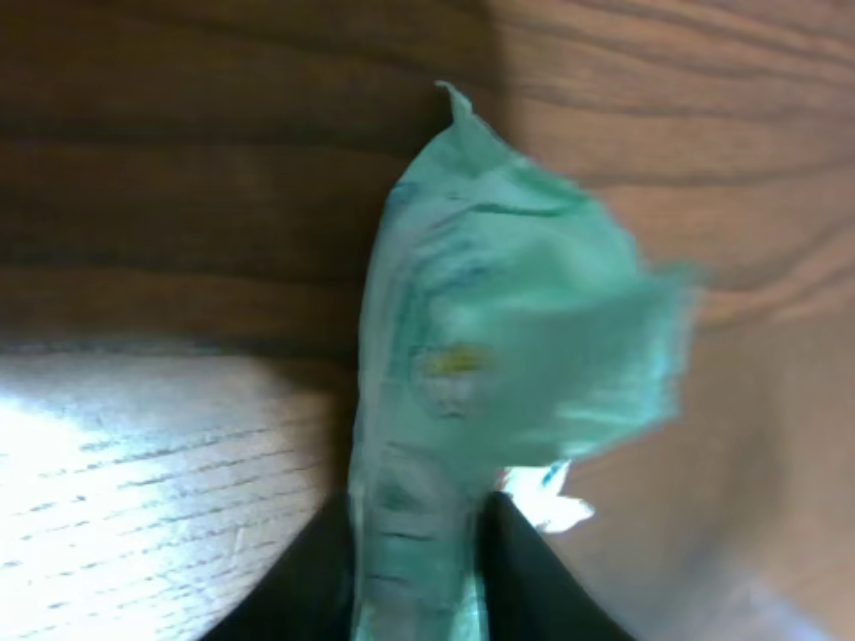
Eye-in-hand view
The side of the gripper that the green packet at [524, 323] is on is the right.
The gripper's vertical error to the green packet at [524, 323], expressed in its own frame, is 33 mm up.
